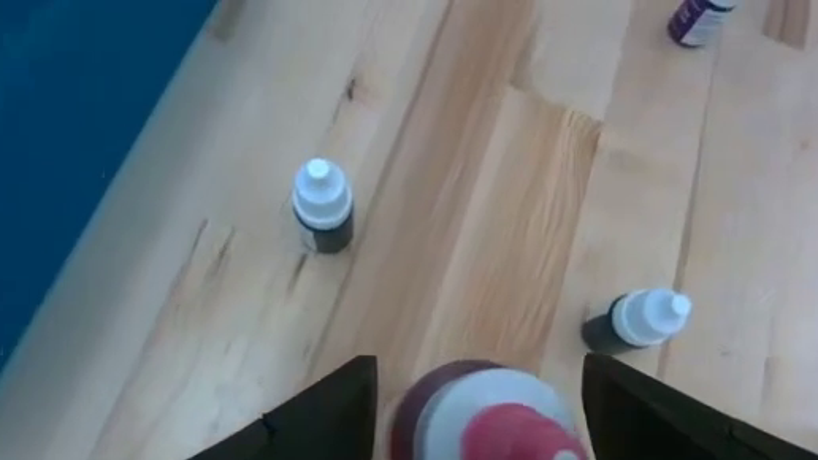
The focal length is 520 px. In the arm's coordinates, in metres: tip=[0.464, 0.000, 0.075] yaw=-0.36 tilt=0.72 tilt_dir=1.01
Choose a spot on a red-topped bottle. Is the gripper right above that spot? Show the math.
Red-topped bottle: pixel (492, 452)
Going straight down, the gripper lands at: (485, 380)
Offset right in the image ≈ -0.006 m
Offset up in the image ≈ -0.016 m
Image right, in the arm's axes = (cos(yaw), sin(yaw)) = (cos(-0.36), sin(-0.36)) = (0.936, -0.352)
Image up, in the arm's axes = (-sin(yaw), cos(yaw)) = (0.352, 0.936)
Move = offset right × image right + offset up × image up = -0.006 × (0.936, -0.352) + (-0.016) × (0.352, 0.936) = (-0.011, -0.013) m
New position = tip + move = (0.464, 0.000) + (-0.011, -0.013) = (0.453, -0.013) m
Length of the move = √((-0.011)² + (-0.013)²) = 0.017 m
Lined up (within 0.02 m)? 0.017 < 0.02, so yes
